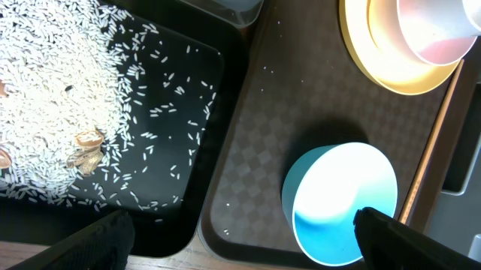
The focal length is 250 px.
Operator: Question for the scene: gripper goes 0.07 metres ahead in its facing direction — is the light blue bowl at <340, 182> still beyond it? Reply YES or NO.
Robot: YES
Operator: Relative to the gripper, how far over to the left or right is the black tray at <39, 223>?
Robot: Left: 0.154 metres
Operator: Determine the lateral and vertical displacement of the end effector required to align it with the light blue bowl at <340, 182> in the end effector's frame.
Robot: Right: 0.110 metres, then down: 0.095 metres
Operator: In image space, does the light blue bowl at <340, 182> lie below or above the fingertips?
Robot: Above
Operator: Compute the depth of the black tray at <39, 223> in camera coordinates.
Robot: About 0.184 metres
